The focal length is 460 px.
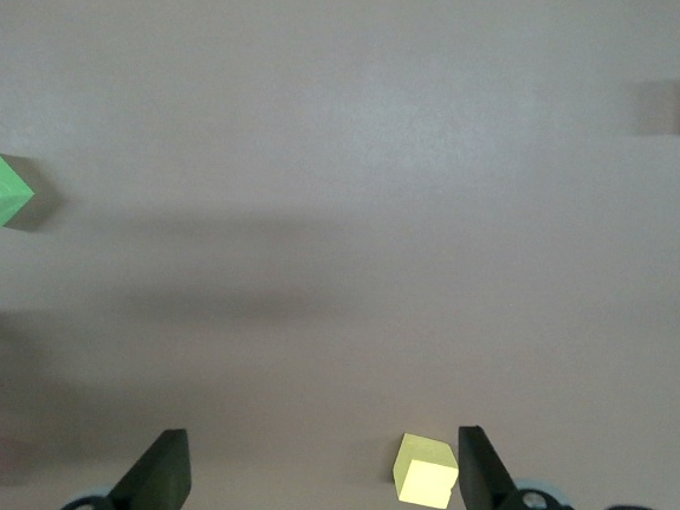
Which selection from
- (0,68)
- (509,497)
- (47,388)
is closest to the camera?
(509,497)

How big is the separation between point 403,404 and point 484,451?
487 mm

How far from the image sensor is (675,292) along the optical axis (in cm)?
56.4

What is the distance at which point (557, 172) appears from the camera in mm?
537

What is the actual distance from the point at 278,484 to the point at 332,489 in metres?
0.074

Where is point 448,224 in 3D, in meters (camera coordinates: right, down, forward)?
(0.131, -0.037, 0.548)

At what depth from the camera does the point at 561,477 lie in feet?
2.009

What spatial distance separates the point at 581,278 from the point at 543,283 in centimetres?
4.8

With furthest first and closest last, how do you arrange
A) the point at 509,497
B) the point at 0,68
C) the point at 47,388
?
the point at 47,388, the point at 0,68, the point at 509,497

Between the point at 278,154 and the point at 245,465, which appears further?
the point at 245,465

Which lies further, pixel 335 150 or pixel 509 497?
pixel 335 150

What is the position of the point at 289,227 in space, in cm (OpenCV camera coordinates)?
(-6.0, -3.2, 54.9)

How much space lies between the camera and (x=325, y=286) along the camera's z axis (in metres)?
0.562

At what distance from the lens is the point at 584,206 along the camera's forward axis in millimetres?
544

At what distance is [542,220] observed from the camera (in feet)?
1.796

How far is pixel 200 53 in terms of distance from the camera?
20.24 inches

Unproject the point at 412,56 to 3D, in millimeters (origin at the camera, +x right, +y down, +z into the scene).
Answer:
(81, -223, 515)

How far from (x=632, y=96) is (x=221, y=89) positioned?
0.472 meters

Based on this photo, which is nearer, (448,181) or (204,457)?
(448,181)

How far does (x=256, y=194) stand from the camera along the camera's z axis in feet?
1.777

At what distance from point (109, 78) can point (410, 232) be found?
1.254 feet

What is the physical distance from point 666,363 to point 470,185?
14.18 inches

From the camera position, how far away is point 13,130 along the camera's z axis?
529 millimetres
